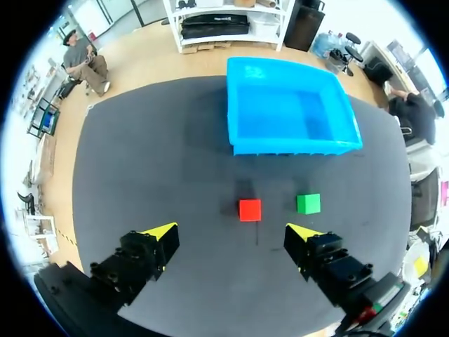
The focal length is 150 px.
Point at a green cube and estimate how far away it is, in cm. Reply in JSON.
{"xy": [309, 203], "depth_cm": 20.0}
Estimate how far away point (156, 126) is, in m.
0.25
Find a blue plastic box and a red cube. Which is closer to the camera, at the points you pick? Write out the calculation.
Blue plastic box: at (289, 107), depth ≈ 25.6 cm
Red cube: at (250, 207), depth ≈ 20.0 cm
Depths: 20.0 < 25.6
Answer: red cube
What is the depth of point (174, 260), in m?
0.21
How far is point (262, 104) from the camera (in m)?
0.26
